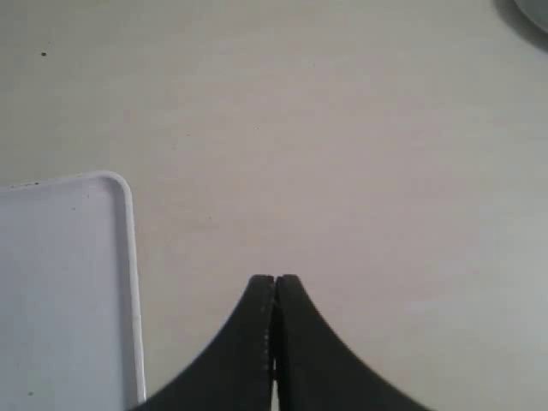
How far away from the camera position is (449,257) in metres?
0.387

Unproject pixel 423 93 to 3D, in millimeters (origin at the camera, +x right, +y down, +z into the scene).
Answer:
(165, -104, 463)

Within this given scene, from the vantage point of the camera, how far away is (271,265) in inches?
15.06

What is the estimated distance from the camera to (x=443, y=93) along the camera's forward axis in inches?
18.22

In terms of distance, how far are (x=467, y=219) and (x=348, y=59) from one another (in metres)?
0.217

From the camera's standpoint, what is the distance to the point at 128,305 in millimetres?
364

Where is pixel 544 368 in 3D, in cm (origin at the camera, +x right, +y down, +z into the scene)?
(22.3, 14.8, 34.9)

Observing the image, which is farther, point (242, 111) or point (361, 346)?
point (242, 111)

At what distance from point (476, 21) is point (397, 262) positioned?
32.0 centimetres

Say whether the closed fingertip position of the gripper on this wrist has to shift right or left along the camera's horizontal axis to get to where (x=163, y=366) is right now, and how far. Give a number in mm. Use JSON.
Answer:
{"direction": "left", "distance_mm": 90}

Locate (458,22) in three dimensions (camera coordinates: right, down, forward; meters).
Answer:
(0.221, -0.198, 0.507)

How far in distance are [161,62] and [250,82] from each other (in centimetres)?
10.4

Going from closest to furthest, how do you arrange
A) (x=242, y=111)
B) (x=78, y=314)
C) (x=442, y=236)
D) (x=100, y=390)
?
(x=100, y=390)
(x=78, y=314)
(x=442, y=236)
(x=242, y=111)

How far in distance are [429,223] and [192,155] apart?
0.241 metres

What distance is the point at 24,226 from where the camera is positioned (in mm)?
394

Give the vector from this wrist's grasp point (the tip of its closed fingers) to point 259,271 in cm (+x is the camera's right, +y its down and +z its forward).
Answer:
(-1.3, 4.1, 26.0)

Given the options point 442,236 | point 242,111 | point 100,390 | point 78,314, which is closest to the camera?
point 100,390

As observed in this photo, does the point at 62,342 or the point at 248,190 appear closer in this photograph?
the point at 62,342

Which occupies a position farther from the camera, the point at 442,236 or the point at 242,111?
the point at 242,111

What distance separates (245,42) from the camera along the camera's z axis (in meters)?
0.492

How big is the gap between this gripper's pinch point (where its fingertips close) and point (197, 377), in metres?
0.052

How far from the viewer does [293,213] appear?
0.403 m

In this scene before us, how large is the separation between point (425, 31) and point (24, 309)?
0.505 meters

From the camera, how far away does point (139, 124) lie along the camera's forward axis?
44.3cm

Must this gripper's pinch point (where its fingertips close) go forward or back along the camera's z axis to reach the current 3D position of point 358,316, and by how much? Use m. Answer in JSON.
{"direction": "forward", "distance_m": 0.245}

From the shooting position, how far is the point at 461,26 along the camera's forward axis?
50.4 cm

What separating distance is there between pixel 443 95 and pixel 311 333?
17.18 inches
